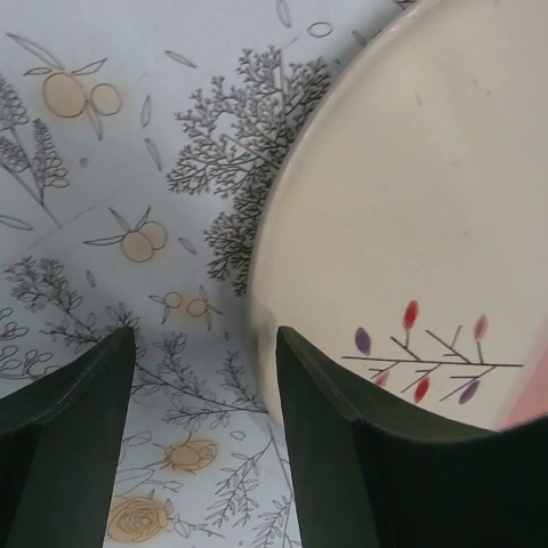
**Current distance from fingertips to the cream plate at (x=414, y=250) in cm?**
approx. 8.1 centimetres

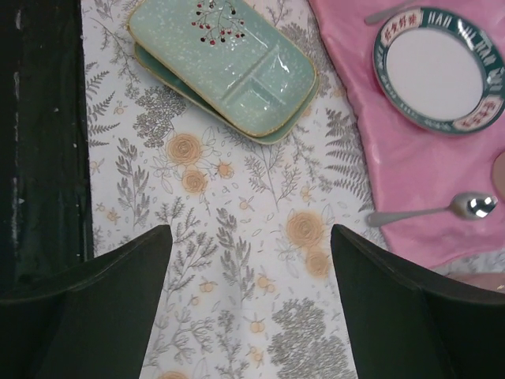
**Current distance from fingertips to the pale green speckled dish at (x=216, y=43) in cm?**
approx. 31.1 centimetres

